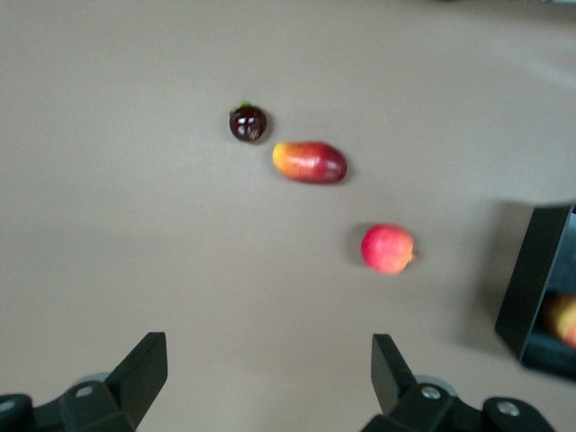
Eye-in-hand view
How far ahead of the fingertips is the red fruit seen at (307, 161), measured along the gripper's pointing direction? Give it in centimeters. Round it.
38 cm
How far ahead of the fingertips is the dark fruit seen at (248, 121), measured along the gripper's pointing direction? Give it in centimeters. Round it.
40 cm
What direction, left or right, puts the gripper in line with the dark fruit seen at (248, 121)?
left
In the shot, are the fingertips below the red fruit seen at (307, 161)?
yes
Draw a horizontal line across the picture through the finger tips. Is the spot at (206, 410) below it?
yes
